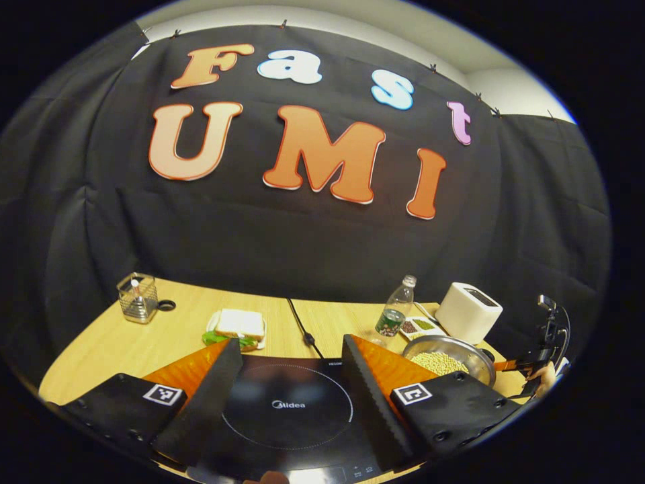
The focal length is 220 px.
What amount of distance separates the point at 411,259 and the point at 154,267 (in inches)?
35.38

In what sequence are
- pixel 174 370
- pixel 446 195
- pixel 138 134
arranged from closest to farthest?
pixel 174 370
pixel 138 134
pixel 446 195

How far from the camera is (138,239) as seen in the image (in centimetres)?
51.6

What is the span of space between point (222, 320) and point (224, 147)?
1.674 ft

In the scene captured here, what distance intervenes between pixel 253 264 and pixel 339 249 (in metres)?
0.269

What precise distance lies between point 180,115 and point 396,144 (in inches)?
26.52

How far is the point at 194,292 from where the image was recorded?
55.0 cm

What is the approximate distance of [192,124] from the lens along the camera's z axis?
1.475 feet

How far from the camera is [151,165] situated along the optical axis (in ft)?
1.489

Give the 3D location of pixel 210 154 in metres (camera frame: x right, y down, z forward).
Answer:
(-0.300, -0.282, 0.492)

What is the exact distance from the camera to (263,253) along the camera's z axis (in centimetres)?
61.7

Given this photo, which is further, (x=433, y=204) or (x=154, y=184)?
(x=433, y=204)

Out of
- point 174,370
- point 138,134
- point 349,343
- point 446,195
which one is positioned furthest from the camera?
point 446,195

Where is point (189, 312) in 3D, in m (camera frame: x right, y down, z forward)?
(-0.334, 0.211, 0.445)

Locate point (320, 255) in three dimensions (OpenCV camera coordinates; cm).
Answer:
(-0.4, 4.6, 65.7)

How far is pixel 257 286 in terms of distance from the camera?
0.652 metres

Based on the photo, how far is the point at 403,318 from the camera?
0.464 metres

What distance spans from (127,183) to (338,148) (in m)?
0.679

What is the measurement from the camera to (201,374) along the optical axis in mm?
77

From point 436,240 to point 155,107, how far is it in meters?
1.109

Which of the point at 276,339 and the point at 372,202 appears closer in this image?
the point at 276,339

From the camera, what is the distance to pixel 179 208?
52.2cm

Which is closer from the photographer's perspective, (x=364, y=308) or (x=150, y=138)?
(x=150, y=138)
